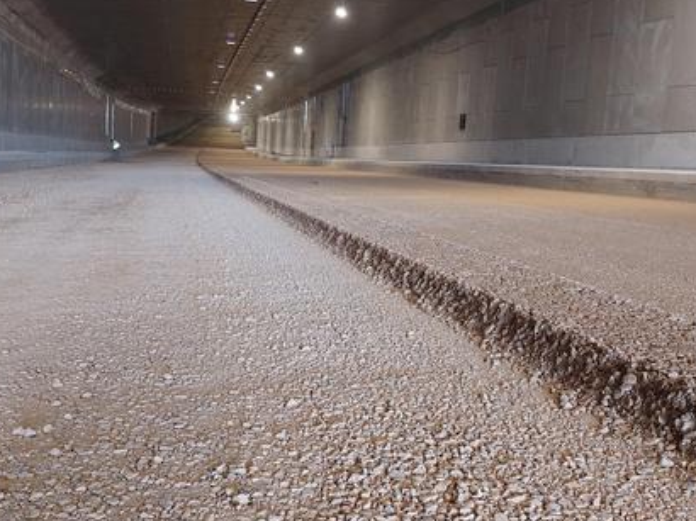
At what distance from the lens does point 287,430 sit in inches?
68.2

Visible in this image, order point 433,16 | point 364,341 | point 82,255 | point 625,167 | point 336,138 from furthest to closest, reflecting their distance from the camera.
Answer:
point 336,138
point 433,16
point 625,167
point 82,255
point 364,341

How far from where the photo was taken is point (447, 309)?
2984 millimetres

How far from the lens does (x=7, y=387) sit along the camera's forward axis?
2.00 meters

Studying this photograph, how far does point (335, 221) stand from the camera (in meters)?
5.65

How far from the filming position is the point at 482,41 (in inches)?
790

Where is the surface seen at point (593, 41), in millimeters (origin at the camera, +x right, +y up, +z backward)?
(5339, 4762, -14432)

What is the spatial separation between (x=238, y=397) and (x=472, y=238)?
3000 mm

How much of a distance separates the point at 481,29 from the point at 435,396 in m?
20.1

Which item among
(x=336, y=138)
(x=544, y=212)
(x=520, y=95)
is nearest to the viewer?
(x=544, y=212)

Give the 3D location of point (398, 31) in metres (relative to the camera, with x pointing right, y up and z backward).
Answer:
(1.98, 8.99, -26.37)

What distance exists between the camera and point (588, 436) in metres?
1.72

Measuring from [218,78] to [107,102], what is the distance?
9.56 meters

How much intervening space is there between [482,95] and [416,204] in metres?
13.1

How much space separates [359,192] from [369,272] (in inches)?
253

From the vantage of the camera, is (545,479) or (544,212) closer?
(545,479)

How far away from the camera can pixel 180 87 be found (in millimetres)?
52767

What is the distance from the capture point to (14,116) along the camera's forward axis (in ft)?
77.6

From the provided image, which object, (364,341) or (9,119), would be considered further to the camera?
(9,119)

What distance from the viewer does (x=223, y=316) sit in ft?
9.42

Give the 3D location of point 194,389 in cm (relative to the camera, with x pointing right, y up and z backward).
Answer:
(-43, -36, -200)

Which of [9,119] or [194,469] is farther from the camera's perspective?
[9,119]

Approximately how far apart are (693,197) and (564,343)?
9338 mm
